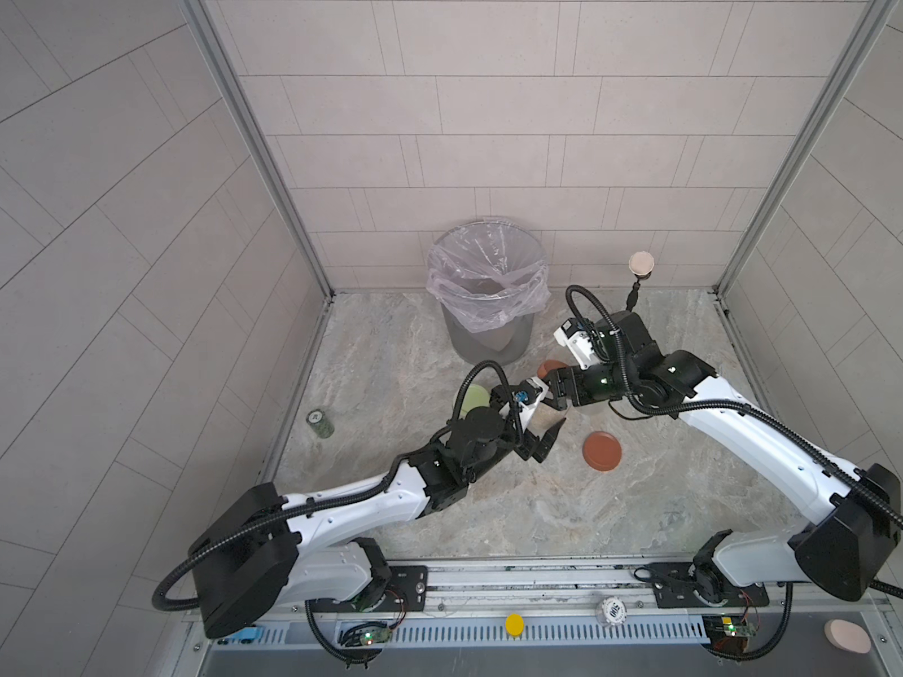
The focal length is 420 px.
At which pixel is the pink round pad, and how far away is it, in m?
(835, 631), 0.681 m
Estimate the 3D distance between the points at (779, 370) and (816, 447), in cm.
65.9
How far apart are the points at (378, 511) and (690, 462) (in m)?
0.677
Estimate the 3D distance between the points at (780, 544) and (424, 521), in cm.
59.6
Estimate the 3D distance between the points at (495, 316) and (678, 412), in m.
0.438
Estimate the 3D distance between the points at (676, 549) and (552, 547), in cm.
23.7
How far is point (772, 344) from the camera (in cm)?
104.4
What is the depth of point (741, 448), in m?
0.487
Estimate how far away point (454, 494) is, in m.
0.585
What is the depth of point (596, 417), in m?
0.964
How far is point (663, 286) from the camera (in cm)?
126.2
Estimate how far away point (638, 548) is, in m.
0.790
